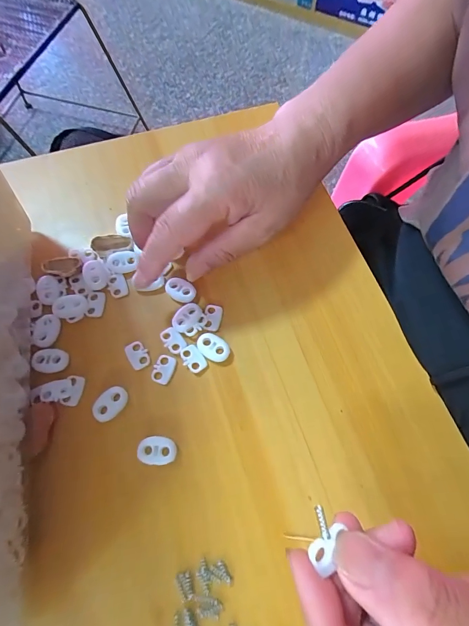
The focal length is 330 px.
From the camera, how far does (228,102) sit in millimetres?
1115

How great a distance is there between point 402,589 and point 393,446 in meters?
0.10

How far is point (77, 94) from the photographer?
1162mm

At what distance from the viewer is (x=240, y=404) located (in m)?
0.21

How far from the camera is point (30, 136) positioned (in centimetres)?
107.6

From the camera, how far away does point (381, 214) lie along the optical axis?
298mm

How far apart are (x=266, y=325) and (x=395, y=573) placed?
145 millimetres

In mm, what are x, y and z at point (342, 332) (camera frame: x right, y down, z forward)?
(74, 13, 227)

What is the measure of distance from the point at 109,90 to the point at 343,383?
4.318 ft

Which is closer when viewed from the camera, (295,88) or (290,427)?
(290,427)

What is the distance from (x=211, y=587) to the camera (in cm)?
17.1

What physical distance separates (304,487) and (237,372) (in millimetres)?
76

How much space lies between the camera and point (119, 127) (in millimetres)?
1075

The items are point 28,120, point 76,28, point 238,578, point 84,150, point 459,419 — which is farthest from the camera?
point 76,28

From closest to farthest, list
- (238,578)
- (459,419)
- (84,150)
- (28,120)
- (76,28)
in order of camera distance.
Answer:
(238,578) < (459,419) < (84,150) < (28,120) < (76,28)

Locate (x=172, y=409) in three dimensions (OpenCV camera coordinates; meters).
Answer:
(-0.038, 0.060, 0.206)

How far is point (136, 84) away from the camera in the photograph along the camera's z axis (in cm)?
116.3

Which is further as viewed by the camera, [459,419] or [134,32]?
[134,32]

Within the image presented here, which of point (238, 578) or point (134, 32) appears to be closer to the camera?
point (238, 578)

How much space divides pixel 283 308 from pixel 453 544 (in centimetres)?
15.7

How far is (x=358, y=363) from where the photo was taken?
219 millimetres

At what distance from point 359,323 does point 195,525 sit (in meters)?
0.16

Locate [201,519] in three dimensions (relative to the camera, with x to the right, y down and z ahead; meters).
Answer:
(-0.018, 0.113, 0.182)
